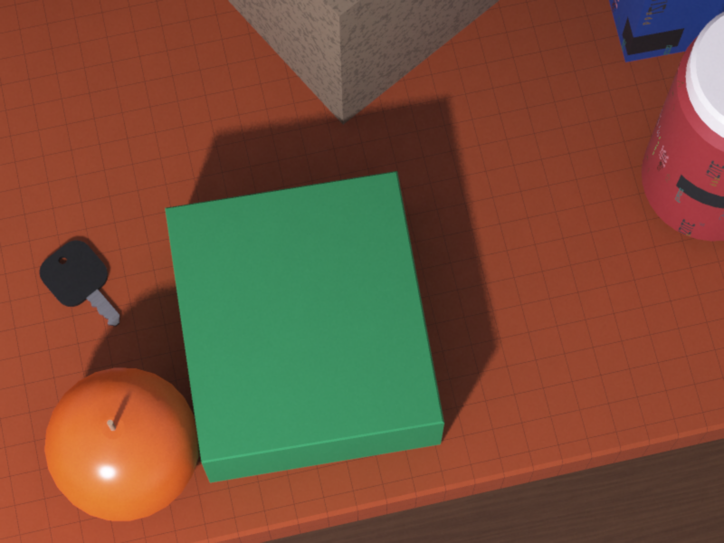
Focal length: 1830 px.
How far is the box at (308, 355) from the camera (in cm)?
82.6
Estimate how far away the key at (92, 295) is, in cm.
90.5
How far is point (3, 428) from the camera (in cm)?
84.2
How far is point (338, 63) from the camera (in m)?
0.823
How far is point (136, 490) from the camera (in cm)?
78.1
